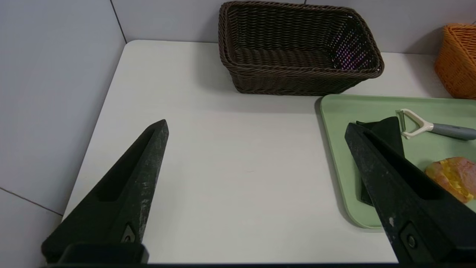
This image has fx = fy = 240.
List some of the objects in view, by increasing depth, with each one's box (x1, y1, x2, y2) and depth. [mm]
- bread bun: [425, 157, 476, 203], 368 mm
- black cloth: [356, 117, 404, 206], 423 mm
- peeler with gray handle: [397, 109, 476, 140], 454 mm
- green tray: [321, 95, 476, 229], 486 mm
- orange wicker basket: [435, 23, 476, 99], 512 mm
- dark brown wicker basket: [219, 1, 384, 96], 559 mm

